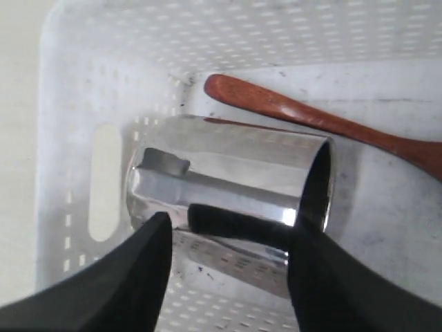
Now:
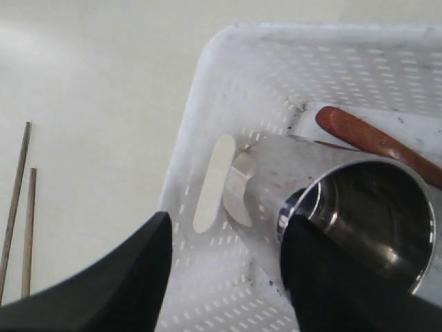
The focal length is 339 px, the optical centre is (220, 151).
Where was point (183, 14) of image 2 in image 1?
out of view
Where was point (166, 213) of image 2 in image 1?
on the gripper
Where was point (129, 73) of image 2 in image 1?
out of view
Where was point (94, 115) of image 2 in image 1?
out of view
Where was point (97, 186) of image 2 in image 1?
out of view
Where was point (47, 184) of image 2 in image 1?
out of view
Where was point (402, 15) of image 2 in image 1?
out of view
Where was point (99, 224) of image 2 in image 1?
out of view
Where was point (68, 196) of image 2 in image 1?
out of view
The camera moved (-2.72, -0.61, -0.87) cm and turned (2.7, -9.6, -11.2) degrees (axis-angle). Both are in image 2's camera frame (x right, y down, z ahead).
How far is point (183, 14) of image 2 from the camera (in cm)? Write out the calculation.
Match in image 1: out of view, so can't triangulate
Depth ≈ 29.8 cm
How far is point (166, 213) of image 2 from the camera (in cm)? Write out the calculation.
Match in image 1: it moves with the camera, so can't triangulate
Depth ≈ 11.5 cm
